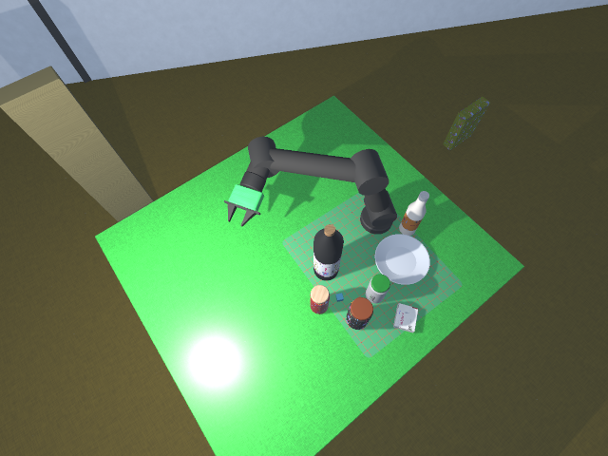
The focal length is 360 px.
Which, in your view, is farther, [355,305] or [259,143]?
[259,143]

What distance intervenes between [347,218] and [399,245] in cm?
21.3

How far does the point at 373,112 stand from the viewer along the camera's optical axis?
2.756 metres

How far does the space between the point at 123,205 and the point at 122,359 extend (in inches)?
33.42

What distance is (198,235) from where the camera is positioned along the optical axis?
134.4 centimetres

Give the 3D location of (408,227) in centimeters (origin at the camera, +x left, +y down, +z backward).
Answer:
(-36.4, -0.2, -127.3)

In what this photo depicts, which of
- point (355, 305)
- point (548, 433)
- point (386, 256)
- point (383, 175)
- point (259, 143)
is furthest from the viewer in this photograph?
point (548, 433)

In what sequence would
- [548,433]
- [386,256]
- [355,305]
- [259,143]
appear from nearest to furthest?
1. [355,305]
2. [259,143]
3. [386,256]
4. [548,433]

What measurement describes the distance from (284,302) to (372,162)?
1.789 ft

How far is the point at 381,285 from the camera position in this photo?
1106 mm

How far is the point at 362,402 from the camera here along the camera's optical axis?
3.552 ft

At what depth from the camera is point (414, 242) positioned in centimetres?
129.0

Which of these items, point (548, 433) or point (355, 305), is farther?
point (548, 433)

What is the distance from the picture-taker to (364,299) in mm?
1080

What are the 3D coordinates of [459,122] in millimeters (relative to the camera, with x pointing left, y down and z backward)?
(-1008, -688, -2360)

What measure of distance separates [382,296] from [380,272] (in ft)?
0.379

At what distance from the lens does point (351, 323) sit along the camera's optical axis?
1.137 meters

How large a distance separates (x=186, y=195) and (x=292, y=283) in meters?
0.554

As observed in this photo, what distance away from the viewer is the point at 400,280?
4.037 feet

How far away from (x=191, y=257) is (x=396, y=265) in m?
0.728

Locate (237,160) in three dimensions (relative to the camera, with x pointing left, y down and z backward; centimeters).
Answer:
(27.5, -27.9, -149.5)

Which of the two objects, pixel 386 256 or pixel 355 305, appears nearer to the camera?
pixel 355 305

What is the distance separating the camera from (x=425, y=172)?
2500 millimetres
